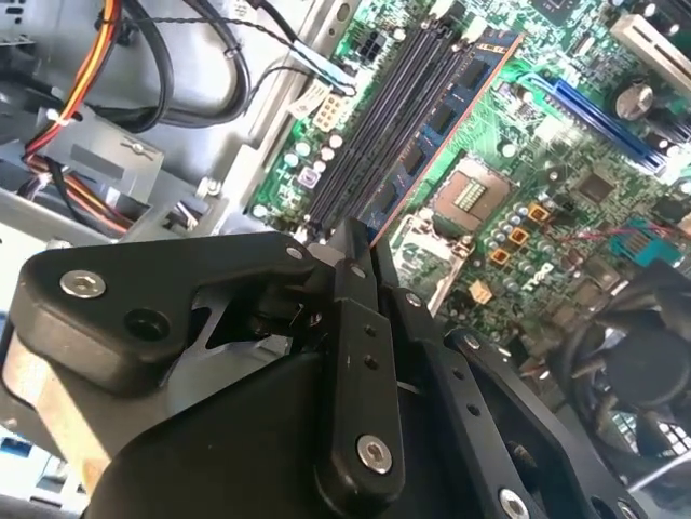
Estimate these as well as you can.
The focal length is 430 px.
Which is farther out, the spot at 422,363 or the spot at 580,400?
the spot at 580,400
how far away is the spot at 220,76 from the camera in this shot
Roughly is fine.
10 inches
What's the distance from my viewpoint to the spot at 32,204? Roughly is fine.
7 inches
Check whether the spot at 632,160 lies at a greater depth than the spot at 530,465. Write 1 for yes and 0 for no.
1
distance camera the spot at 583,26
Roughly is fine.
9 inches
